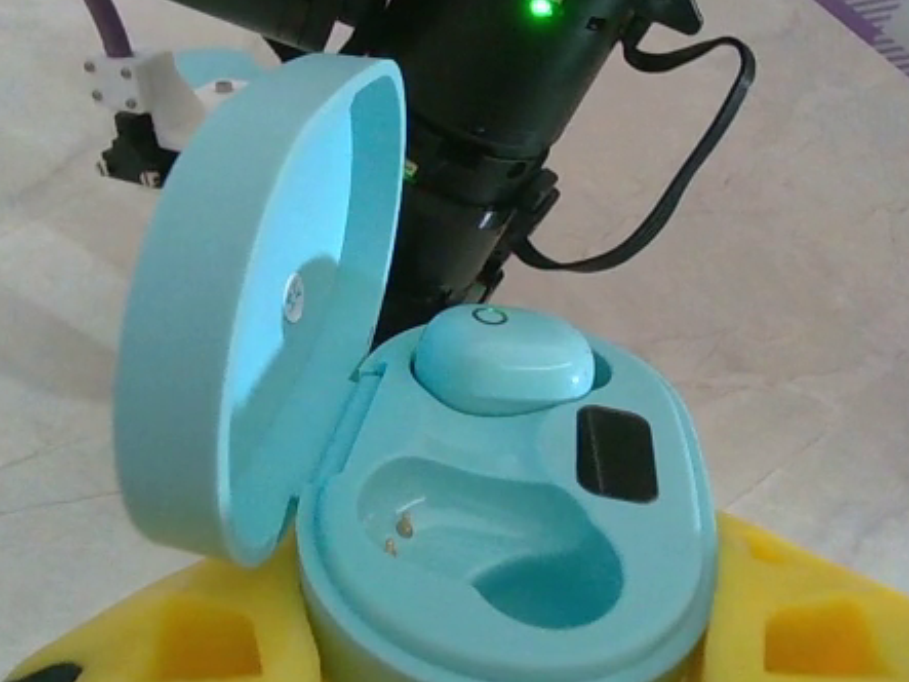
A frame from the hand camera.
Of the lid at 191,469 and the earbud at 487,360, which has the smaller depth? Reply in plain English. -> When the lid at 191,469 and the earbud at 487,360 are compared by distance to the camera, the closer is the lid.
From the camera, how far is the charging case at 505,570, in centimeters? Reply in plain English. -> The z-distance from the camera to the charging case at 505,570 is 7.5 cm.
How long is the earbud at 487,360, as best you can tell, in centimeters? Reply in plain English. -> The real-world length of the earbud at 487,360 comes to approximately 2.1 cm.
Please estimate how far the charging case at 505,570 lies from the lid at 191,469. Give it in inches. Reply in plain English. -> Going straight from the charging case at 505,570 to the lid at 191,469 covers 1.2 in.
